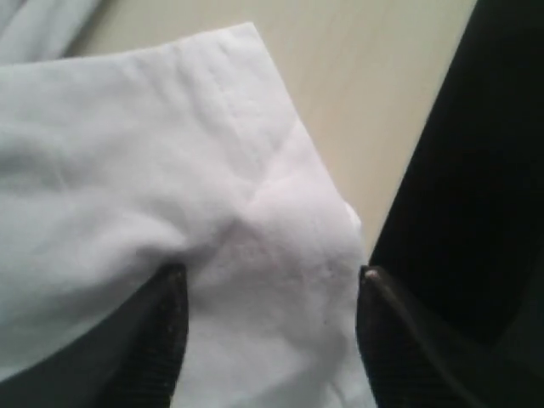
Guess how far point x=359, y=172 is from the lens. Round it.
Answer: 15 cm
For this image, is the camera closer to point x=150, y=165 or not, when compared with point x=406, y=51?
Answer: yes
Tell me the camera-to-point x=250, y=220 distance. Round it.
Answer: 12 cm
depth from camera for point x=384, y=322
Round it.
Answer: 10 cm
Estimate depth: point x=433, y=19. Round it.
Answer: 15 cm
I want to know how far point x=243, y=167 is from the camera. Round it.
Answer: 13 cm
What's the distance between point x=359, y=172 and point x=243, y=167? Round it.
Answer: 4 cm
